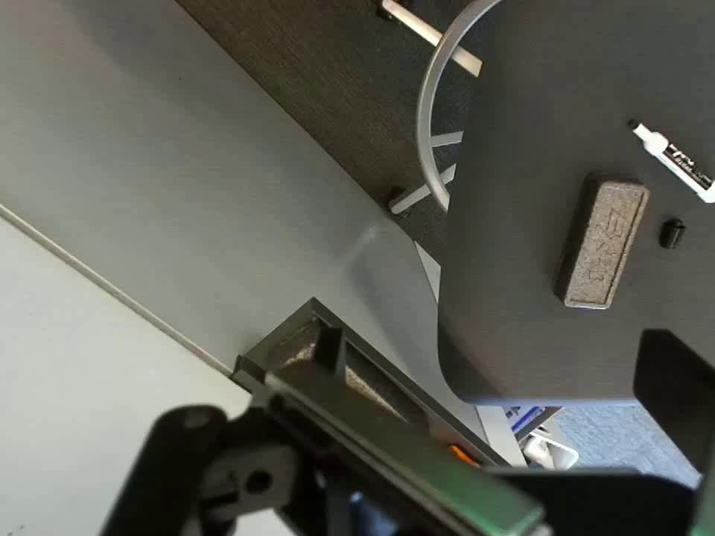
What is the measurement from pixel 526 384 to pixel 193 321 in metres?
0.383

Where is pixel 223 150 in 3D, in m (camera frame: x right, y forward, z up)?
(-0.173, 0.720, 0.152)

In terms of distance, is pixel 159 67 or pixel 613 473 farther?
pixel 159 67

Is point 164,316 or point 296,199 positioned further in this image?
point 296,199

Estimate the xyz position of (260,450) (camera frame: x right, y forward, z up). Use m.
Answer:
(-0.019, 0.109, -0.036)

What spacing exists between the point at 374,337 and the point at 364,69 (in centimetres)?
74.0

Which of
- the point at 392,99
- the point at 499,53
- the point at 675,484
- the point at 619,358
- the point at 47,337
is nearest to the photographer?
the point at 675,484

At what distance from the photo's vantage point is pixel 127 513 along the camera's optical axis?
0.270 feet

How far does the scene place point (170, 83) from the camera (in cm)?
74.1

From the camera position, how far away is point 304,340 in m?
0.385

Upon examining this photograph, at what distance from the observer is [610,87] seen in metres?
0.461

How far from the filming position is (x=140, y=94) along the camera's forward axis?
63.6 cm

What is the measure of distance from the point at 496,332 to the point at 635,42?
0.987 ft

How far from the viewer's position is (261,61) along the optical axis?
3.864 ft

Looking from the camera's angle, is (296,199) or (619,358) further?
(296,199)

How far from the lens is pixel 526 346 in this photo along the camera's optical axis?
58.5cm

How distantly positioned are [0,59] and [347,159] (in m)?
0.869

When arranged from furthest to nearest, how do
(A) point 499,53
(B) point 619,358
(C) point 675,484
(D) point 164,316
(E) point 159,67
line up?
(E) point 159,67 → (B) point 619,358 → (A) point 499,53 → (D) point 164,316 → (C) point 675,484

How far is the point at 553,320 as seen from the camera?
570 millimetres

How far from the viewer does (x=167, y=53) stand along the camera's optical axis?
0.829 meters

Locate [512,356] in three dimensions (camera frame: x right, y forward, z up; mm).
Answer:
(171, 590, -97)

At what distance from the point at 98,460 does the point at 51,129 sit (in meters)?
0.287

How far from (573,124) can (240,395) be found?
360 mm
